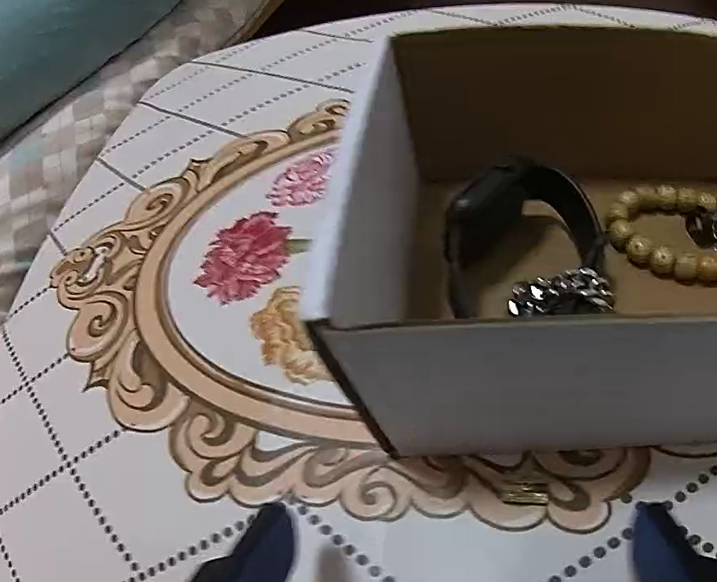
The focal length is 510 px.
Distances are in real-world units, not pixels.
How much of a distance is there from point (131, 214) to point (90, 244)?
1.15 inches

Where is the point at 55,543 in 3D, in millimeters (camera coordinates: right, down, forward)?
(-125, 89, 153)

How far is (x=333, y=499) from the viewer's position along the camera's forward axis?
0.137 meters

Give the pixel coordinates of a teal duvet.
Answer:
[6, 52]

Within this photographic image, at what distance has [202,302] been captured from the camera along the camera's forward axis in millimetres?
200

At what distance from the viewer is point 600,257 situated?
140mm

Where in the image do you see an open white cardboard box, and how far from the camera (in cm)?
(662, 380), 8.9 cm

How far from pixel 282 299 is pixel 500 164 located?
0.301 feet

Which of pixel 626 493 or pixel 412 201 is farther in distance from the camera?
pixel 412 201

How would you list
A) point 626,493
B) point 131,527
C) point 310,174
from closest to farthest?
point 626,493, point 131,527, point 310,174

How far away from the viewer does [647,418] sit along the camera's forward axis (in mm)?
105

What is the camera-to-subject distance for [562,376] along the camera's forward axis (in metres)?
0.092

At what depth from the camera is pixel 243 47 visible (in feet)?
1.189

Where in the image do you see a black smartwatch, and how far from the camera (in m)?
(506,224), 0.167 m

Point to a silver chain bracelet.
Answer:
(564, 294)

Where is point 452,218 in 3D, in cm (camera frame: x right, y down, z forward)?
(2.8, -2.2, 14.9)

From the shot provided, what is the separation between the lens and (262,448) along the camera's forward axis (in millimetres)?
153

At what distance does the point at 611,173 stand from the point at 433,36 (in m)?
0.089

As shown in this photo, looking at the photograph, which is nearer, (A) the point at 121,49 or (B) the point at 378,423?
(B) the point at 378,423

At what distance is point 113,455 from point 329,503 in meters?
0.092

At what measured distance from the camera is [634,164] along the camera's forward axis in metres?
0.173
